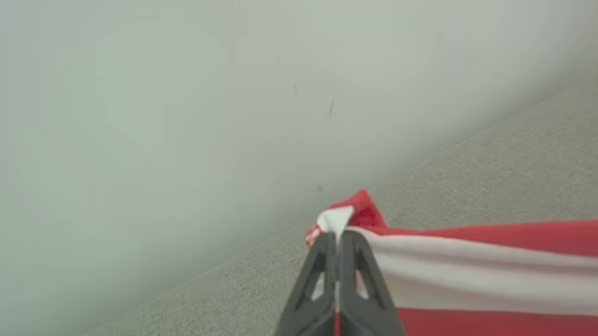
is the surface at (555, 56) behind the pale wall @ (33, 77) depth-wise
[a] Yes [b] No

[a] Yes

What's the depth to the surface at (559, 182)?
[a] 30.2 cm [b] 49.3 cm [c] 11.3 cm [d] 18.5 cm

[a] 30.2 cm

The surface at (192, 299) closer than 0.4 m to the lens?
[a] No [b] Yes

[b] Yes

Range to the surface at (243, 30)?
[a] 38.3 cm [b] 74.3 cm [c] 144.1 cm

[a] 38.3 cm

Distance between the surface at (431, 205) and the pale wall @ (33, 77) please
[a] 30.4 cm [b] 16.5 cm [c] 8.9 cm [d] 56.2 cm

[a] 30.4 cm

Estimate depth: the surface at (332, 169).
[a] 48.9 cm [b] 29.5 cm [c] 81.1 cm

[a] 48.9 cm

